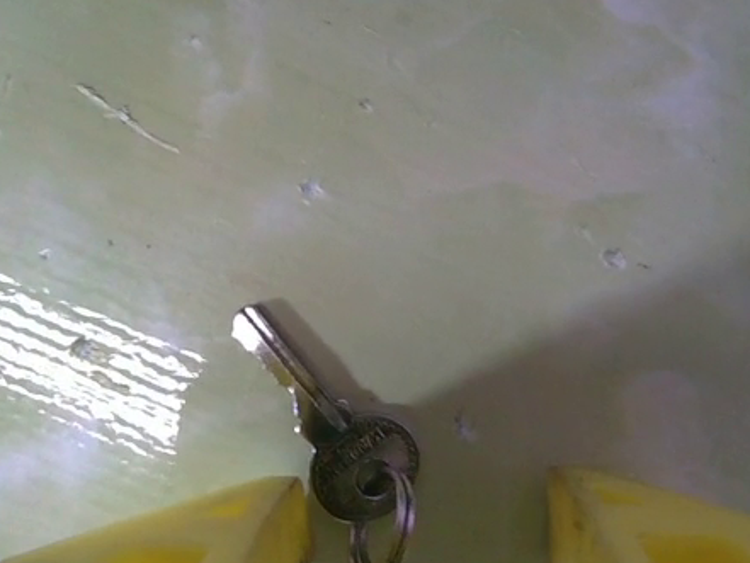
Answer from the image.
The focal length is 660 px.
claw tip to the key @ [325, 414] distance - 2 centimeters.
